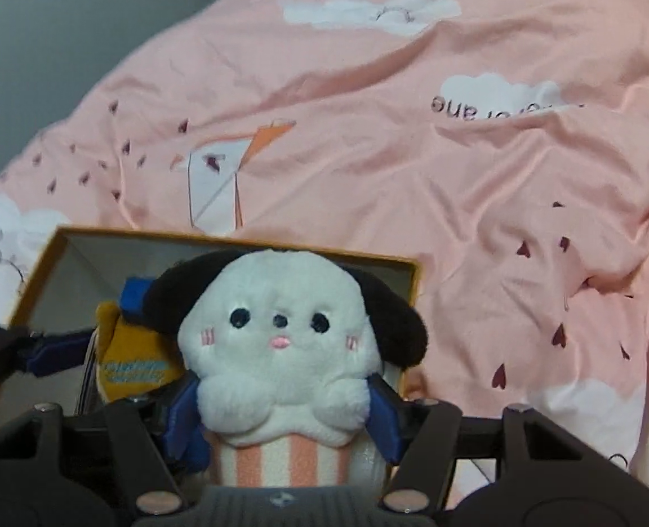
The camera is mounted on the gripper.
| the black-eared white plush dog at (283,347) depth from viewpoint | 11.7 cm |
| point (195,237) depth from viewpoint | 21.6 cm |
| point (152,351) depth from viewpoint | 17.3 cm |
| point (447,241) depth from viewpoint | 30.9 cm |
